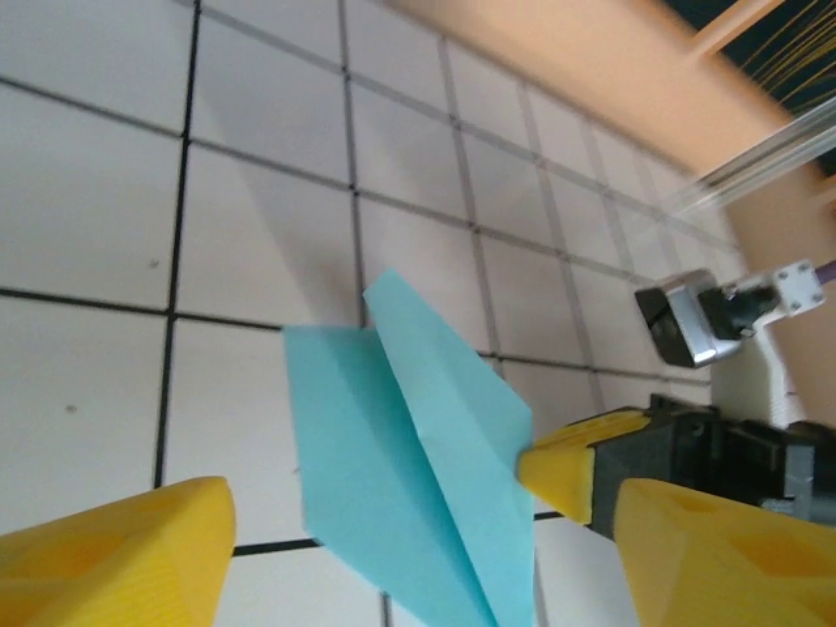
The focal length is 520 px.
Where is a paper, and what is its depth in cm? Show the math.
Location: (436, 438)
Endpoints: (300, 465), (530, 441)
Span in pixels = sqrt((530 - 300)^2 + (465 - 441)^2) = 231 px
Real span ≈ 10.9 cm
Depth = focal length * real span / span in pixels = 520 * 10.9 / 231 = 24.5 cm
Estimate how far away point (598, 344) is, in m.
0.42
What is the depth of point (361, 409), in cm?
26.7
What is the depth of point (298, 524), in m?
0.23
